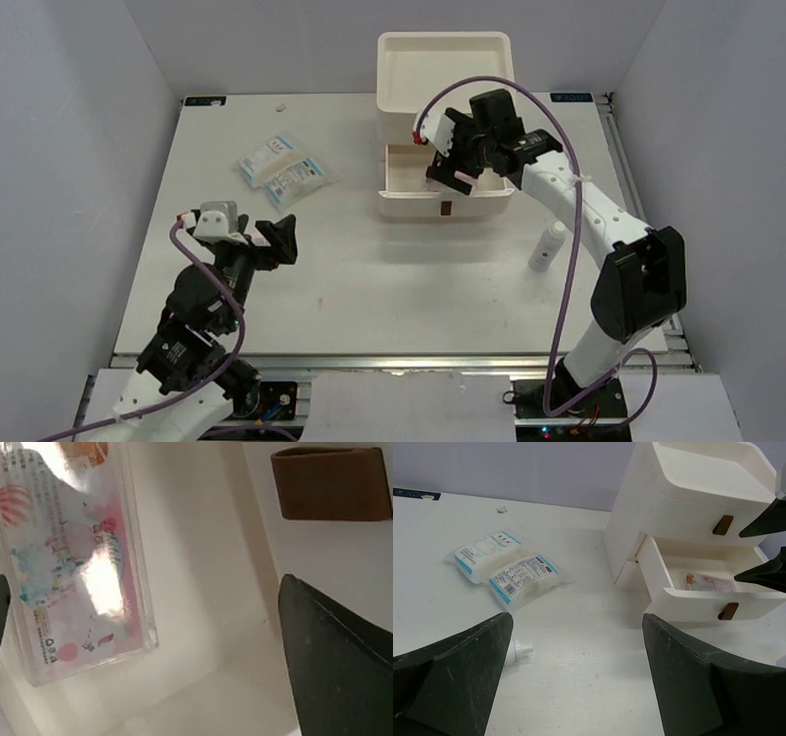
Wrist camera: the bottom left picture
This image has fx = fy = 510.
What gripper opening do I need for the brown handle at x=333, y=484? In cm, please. Approx. 2.1 centimeters.
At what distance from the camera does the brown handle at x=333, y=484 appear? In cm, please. Approx. 14.2 centimeters.
